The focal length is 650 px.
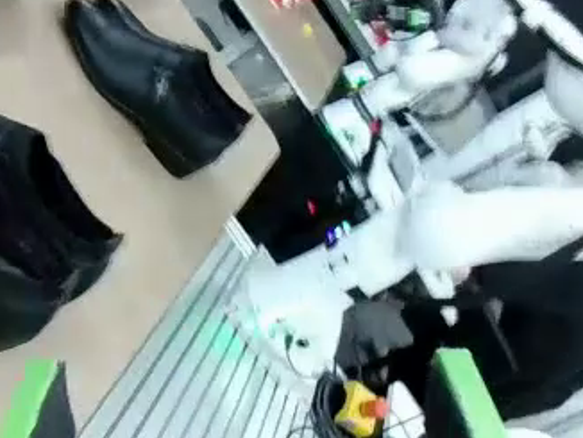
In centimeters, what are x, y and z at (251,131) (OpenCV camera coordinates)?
(-7.0, -15.3, 112.5)

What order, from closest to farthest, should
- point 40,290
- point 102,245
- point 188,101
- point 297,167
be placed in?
point 40,290, point 102,245, point 188,101, point 297,167

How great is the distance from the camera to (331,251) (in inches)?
41.54

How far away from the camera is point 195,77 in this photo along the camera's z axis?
0.79 metres

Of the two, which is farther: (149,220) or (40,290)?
(149,220)

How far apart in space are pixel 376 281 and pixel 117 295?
0.52 metres

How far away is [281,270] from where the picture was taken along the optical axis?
1087 millimetres

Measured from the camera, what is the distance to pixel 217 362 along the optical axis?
3.084ft

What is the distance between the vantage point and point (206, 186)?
2.887 feet

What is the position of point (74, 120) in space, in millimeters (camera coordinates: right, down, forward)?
(-238, -107, 679)

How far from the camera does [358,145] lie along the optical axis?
2.15 metres

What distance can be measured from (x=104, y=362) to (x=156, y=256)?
0.563 feet

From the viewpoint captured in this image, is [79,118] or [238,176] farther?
[238,176]

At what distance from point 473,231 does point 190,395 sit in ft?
1.52

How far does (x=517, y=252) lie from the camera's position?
36.61 inches

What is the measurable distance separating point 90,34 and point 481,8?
2.319 ft

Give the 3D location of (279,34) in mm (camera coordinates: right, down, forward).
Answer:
(-35, -611, 2099)

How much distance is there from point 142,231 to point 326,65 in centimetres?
188.5

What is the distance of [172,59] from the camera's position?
2.509ft

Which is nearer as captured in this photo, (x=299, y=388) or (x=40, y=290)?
(x=40, y=290)

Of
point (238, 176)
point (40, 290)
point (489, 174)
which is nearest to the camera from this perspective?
point (40, 290)

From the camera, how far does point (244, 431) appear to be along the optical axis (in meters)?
0.91

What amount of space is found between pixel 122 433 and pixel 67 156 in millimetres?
321
